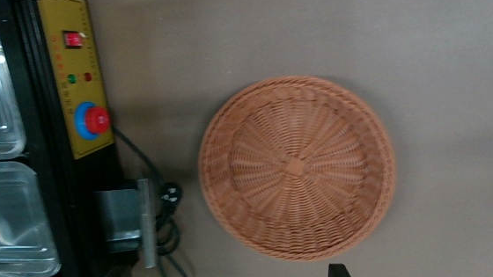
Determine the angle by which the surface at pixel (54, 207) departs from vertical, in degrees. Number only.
89
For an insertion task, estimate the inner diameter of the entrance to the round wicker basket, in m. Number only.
0.271
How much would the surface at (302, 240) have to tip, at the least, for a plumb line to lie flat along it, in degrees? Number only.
42
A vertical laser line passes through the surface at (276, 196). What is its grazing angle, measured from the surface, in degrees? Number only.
89
